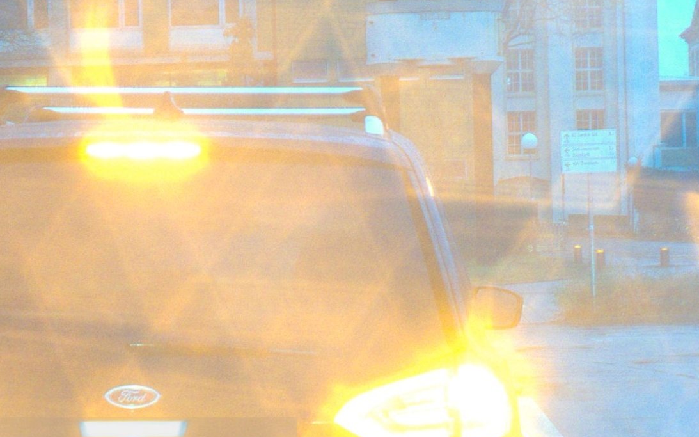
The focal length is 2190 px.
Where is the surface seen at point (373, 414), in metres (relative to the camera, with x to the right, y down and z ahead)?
(0.05, 0.43, 4.78)

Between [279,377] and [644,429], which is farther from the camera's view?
[644,429]

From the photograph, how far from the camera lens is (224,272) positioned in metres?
4.76

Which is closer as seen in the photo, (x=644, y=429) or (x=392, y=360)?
(x=392, y=360)

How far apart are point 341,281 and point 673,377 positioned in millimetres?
8094

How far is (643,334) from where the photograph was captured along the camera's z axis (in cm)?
1262

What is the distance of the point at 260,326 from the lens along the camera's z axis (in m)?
4.77

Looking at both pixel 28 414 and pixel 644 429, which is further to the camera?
pixel 644 429

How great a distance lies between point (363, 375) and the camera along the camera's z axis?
15.4 feet

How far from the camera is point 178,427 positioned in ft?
15.6

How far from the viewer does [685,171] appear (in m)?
12.7

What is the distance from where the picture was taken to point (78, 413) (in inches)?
187

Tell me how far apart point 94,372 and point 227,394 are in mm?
291

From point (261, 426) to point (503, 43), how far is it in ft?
171

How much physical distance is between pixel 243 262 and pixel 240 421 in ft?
1.13

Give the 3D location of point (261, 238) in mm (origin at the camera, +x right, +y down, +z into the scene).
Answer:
(-192, 44, 4774)

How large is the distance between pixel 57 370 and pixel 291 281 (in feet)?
1.76

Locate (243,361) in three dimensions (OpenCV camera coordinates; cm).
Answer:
(-23, 31, 477)

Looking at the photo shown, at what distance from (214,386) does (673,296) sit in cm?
821

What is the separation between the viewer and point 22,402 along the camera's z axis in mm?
4712

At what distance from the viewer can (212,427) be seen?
4761 millimetres
